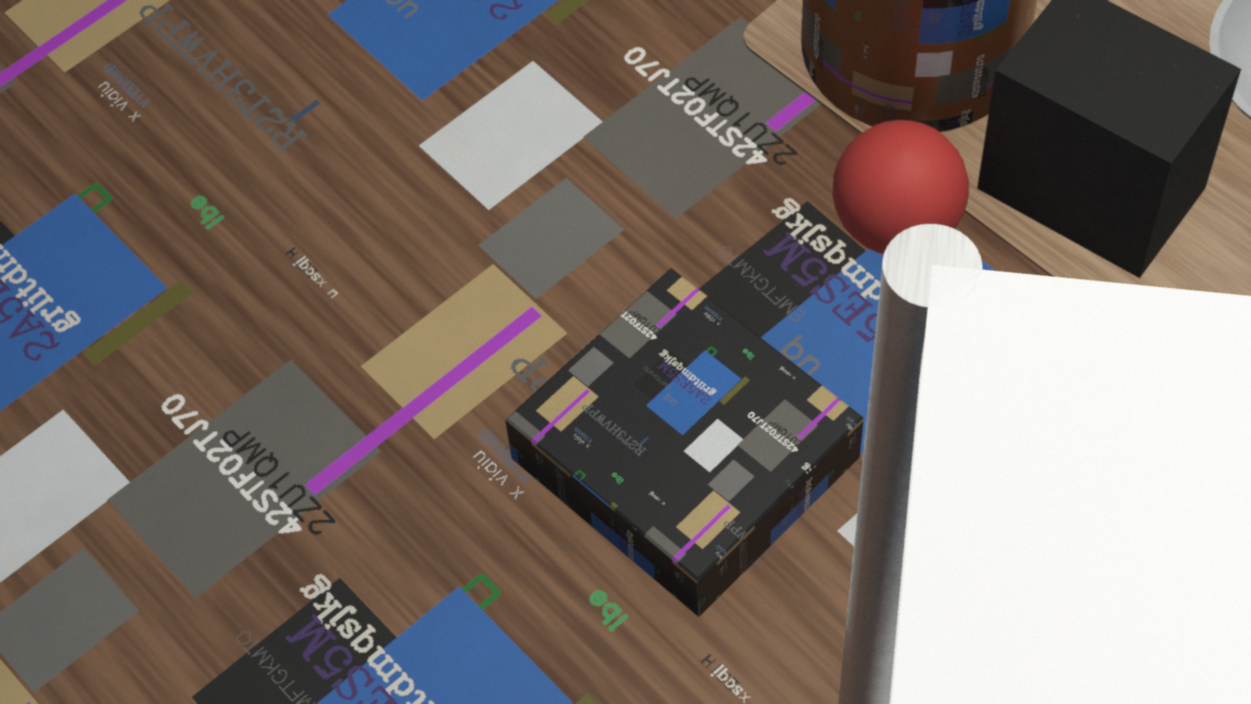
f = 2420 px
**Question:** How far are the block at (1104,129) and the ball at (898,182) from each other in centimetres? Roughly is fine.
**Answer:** 7

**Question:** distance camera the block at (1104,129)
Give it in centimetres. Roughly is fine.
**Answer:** 75

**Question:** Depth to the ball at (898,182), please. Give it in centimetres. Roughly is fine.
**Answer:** 77

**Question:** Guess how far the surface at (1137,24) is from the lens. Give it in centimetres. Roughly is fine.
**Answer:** 77

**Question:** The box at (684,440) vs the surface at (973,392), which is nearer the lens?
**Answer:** surface at (973,392)

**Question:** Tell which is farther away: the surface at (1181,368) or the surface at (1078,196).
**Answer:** surface at (1078,196)

